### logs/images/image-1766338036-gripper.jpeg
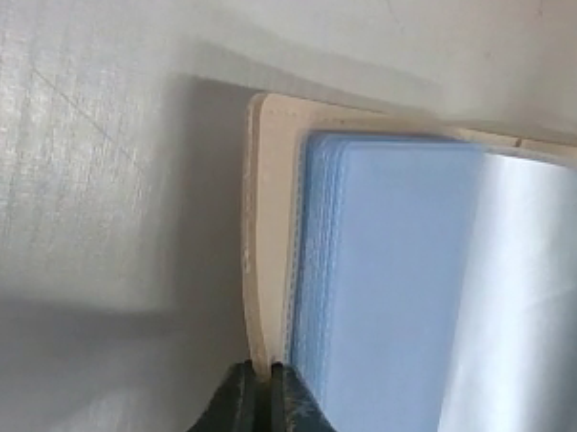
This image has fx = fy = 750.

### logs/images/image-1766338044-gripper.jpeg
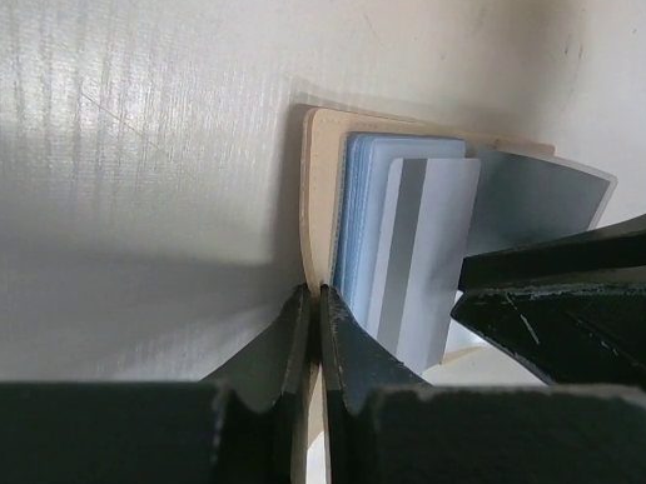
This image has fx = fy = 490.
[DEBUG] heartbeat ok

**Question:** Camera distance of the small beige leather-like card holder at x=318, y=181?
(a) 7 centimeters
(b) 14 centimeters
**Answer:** b

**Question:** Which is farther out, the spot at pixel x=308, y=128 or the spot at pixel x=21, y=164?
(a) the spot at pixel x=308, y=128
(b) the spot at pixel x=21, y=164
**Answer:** a

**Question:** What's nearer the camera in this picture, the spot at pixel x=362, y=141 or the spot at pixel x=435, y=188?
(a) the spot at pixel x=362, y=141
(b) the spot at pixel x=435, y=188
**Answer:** a

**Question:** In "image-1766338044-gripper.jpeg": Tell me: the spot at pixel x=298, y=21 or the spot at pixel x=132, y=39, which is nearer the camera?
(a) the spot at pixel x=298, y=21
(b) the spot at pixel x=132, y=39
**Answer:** b

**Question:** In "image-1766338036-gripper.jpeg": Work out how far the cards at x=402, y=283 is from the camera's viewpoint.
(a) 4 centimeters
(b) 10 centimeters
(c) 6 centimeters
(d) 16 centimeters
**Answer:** d

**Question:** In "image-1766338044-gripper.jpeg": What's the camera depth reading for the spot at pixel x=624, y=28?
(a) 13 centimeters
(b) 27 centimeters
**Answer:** b

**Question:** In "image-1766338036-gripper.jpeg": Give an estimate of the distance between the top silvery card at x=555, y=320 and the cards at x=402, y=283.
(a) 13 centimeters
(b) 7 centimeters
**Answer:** b

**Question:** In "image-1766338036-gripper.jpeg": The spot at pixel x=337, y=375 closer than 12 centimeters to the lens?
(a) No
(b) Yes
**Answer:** a

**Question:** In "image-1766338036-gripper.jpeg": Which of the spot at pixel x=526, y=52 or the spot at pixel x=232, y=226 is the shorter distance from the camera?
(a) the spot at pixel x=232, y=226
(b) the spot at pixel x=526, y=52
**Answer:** a

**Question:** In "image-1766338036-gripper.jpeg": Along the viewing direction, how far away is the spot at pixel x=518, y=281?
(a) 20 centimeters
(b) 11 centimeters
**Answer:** a

